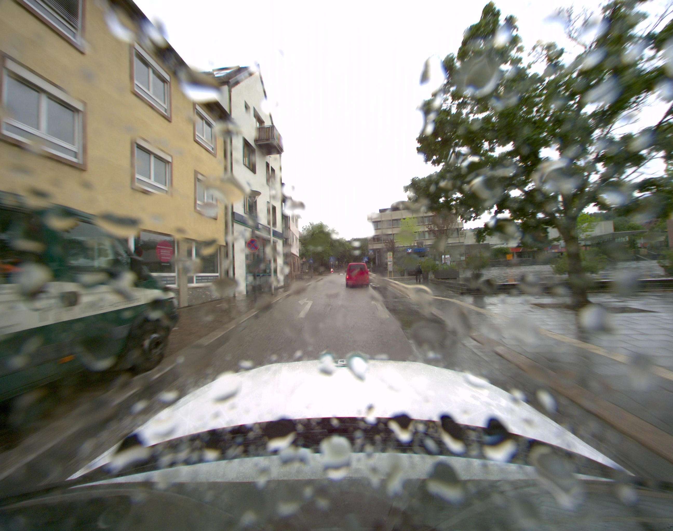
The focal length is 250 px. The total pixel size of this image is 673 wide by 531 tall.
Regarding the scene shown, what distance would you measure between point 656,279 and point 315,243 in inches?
1635

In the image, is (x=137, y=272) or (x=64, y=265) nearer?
(x=64, y=265)

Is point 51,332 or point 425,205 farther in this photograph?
point 425,205

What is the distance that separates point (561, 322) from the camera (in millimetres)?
5787

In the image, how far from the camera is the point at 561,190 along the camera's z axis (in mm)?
7485

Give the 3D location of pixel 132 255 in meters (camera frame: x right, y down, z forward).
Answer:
(-2.89, -0.12, 3.48)

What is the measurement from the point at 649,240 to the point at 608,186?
10588 cm

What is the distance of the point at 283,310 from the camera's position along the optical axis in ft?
29.5

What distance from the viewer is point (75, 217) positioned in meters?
2.85

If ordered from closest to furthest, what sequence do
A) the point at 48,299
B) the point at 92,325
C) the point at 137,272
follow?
the point at 48,299 < the point at 92,325 < the point at 137,272

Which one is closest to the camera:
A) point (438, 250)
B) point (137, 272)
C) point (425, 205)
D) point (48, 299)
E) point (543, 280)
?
point (48, 299)

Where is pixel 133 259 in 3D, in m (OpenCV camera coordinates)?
(-2.81, -0.05, 3.40)

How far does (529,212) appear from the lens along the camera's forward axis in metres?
8.37

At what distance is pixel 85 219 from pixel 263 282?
15.4 meters

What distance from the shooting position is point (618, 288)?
10.6 m

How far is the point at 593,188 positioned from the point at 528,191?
152 centimetres

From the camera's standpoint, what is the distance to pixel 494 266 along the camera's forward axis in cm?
4524

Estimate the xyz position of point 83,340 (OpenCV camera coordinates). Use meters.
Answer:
(-2.88, 0.85, 2.81)

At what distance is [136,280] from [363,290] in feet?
43.3

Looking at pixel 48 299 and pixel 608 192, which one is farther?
pixel 608 192

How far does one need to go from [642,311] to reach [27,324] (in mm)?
11474

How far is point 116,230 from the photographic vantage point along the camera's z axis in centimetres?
340

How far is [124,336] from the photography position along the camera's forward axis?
132 inches
